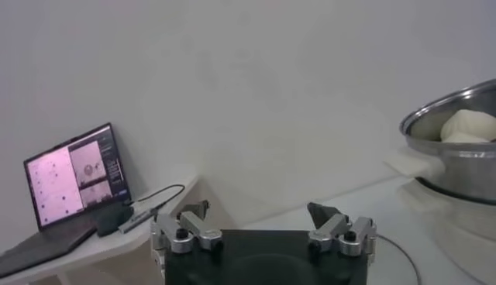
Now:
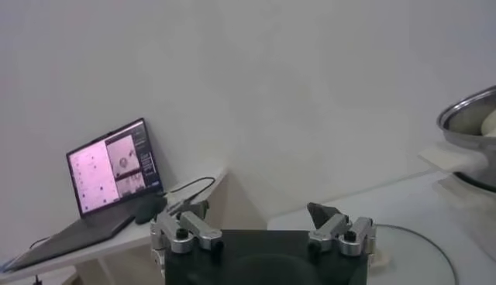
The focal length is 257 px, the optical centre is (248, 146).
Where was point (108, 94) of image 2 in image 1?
[71, 98]
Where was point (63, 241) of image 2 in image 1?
[14, 258]
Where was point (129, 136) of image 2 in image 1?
[95, 142]
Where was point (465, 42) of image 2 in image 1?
[425, 53]
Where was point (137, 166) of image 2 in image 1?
[103, 174]
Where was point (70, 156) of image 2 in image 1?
[29, 164]
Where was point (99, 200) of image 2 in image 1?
[61, 210]
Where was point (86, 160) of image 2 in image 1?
[46, 168]
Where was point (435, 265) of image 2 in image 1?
[400, 268]
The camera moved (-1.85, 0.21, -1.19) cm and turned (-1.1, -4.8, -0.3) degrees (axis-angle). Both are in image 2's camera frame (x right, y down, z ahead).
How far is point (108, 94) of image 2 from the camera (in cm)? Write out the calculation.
Match in image 1: (71, 98)
Lens distortion: small
Corrected for the turn = (71, 98) rotated by (1.1, 4.8, 0.3) degrees = (101, 95)
Shift in x = 101 − 108 = -7 px, too small to triangulate
Depth by eye ≈ 88.8 cm
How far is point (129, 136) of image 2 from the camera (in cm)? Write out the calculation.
Match in image 1: (95, 142)
Lens distortion: small
Corrected for the turn = (95, 142) rotated by (1.1, 4.8, 0.3) degrees = (123, 137)
Shift in x = 123 − 129 = -6 px, too small to triangulate
Depth by eye ≈ 87.7 cm
